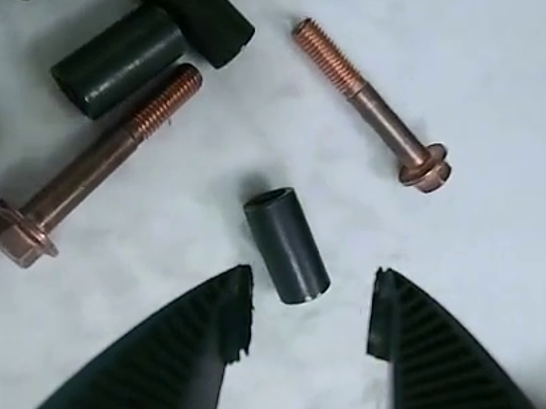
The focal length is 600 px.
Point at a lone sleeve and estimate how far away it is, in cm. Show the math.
Pixel: (286, 245)
Edge pixels: (265, 193), (308, 300)
Size in the image = √((308 - 265)² + (300 - 193)²) = 115 px
Physical size ≈ 3.6 cm
Distance = focal length × physical size / size in the image = 600 × 3.6 / 115 = 18.8 cm
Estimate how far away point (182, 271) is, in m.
0.18
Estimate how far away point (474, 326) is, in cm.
22.4
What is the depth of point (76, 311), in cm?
17.0
